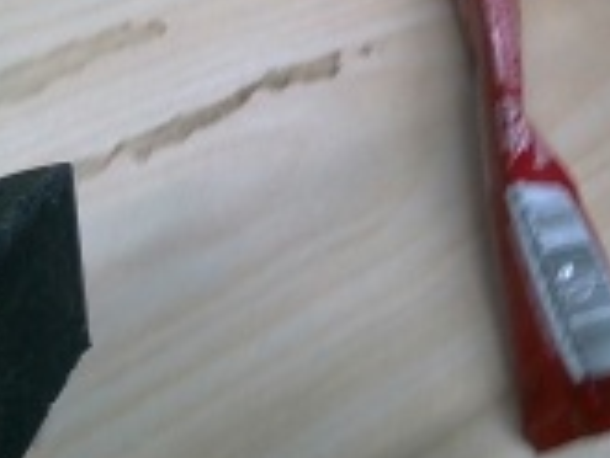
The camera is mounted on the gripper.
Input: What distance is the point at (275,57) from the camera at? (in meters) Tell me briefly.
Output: The estimated depth of the point at (275,57) from the camera is 0.165 m.
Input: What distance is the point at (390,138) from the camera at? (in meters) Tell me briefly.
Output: The estimated depth of the point at (390,138) from the camera is 0.159 m.
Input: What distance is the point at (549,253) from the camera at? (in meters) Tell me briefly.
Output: The estimated depth of the point at (549,253) from the camera is 0.132 m.
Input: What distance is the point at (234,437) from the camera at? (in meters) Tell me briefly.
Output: The estimated depth of the point at (234,437) from the camera is 0.137 m.
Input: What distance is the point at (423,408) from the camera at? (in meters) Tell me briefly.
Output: The estimated depth of the point at (423,408) from the camera is 0.140 m.
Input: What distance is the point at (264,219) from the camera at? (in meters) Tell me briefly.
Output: The estimated depth of the point at (264,219) from the camera is 0.151 m.
